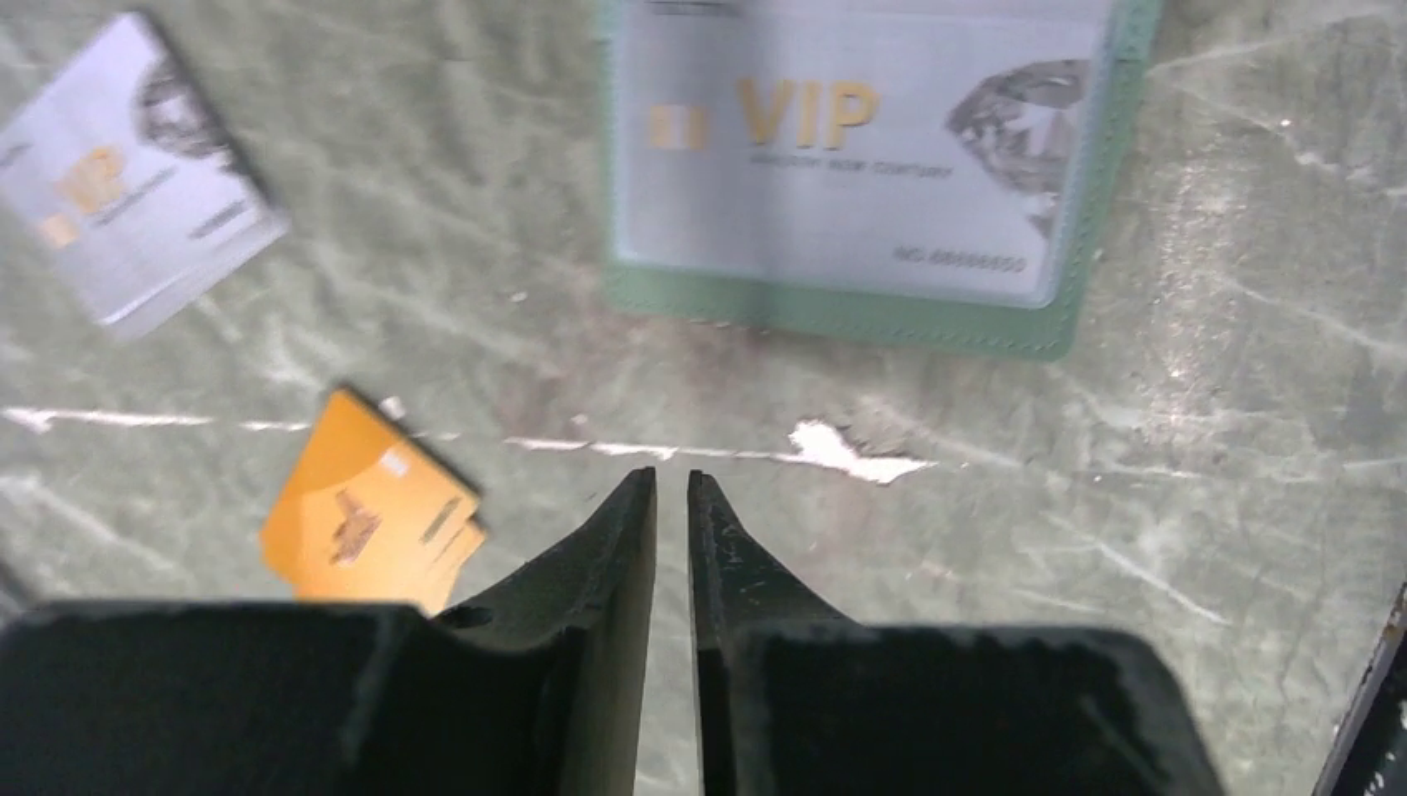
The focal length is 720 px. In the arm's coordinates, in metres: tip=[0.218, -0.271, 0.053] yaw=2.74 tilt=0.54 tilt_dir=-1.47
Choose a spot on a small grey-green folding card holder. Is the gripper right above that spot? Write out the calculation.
Small grey-green folding card holder: at (848, 319)
Where the gripper would land: (721, 411)
Offset right in the picture ≈ 0.030 m
Offset up in the picture ≈ 0.027 m
Picture right, in the arm's axes = (cos(yaw), sin(yaw)) = (cos(2.74), sin(2.74)) = (-0.920, 0.391)
Picture up, in the arm's axes = (-sin(yaw), cos(yaw)) = (-0.391, -0.920)
Move = offset right * picture right + offset up * picture up = 0.030 * (-0.920, 0.391) + 0.027 * (-0.391, -0.920) = (-0.038, -0.013) m
Target = tip + move = (0.218, -0.271) + (-0.038, -0.013) = (0.180, -0.284) m
Length of the move = sqrt((-0.038)^2 + (-0.013)^2) = 0.040 m
Lined up (within 0.02 m)? 0.040 >= 0.02, so no
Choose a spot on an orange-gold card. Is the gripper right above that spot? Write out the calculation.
Orange-gold card: at (365, 523)
Where the gripper would land: (721, 411)
Offset right in the picture ≈ -0.118 m
Offset up in the picture ≈ -0.055 m
Picture right, in the arm's axes = (cos(yaw), sin(yaw)) = (cos(2.74), sin(2.74)) = (-0.920, 0.391)
Picture up, in the arm's axes = (-sin(yaw), cos(yaw)) = (-0.391, -0.920)
Move = offset right * picture right + offset up * picture up = -0.118 * (-0.920, 0.391) + (-0.055) * (-0.391, -0.920) = (0.130, 0.004) m
Target = tip + move = (0.218, -0.271) + (0.130, 0.004) = (0.348, -0.267) m
Length of the move = sqrt(0.130^2 + 0.004^2) = 0.130 m
Lined up (within 0.02 m)? 0.130 >= 0.02, so no
